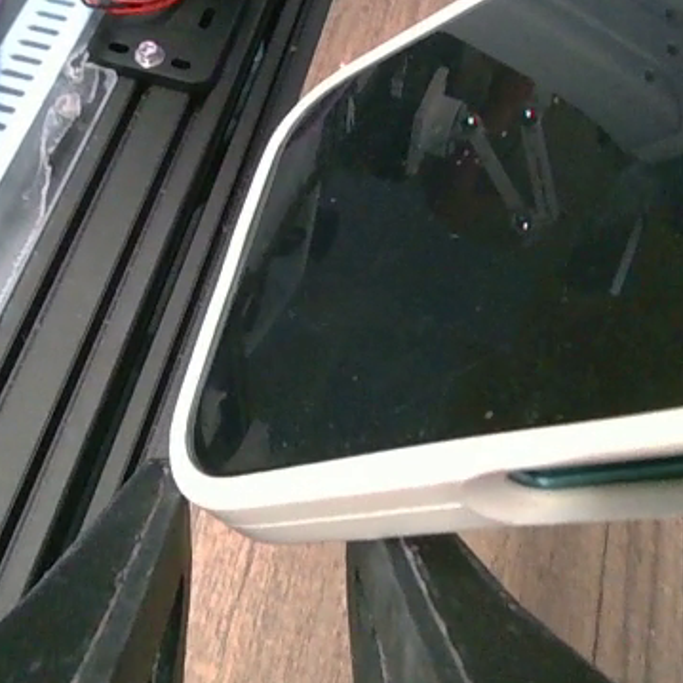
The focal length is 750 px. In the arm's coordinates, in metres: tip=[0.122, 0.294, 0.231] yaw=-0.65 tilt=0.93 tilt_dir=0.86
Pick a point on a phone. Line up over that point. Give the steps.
Phone: at (565, 293)
Spot straight below the gripper: (269, 503)
Gap right in the picture ≈ 0.024 m
Gap up in the picture ≈ 0.013 m
Picture right, in the arm's axes = (cos(yaw), sin(yaw)) = (cos(-0.65), sin(-0.65)) = (0.796, -0.605)
Picture up, in the arm's axes = (-sin(yaw), cos(yaw)) = (0.605, 0.796)
Move = gap right × picture right + gap up × picture up = 0.024 × (0.796, -0.605) + 0.013 × (0.605, 0.796) = (0.027, -0.004) m
Target = tip + move = (0.122, 0.294) + (0.027, -0.004) = (0.149, 0.290) m
Distance to move = √(0.027² + (-0.004)²) = 0.027 m
Lined up already (within 0.02 m)? 0.027 ≥ 0.02, so no
